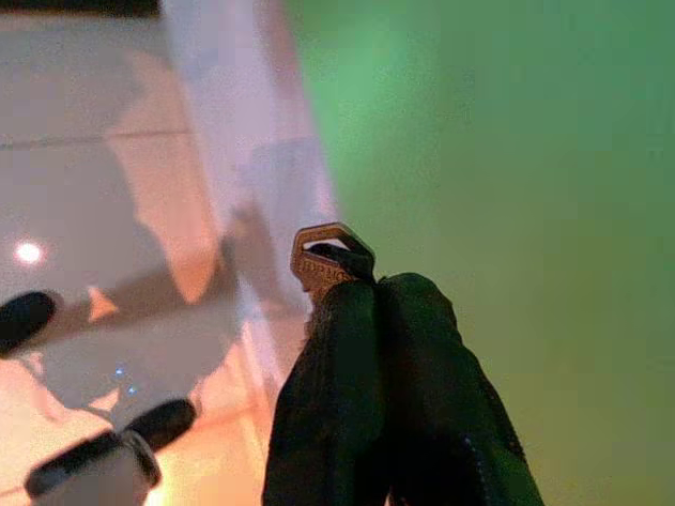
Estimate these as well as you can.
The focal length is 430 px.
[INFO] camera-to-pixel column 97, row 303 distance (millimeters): 623
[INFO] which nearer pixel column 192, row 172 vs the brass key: brass key
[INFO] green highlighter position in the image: No green highlighter visible.
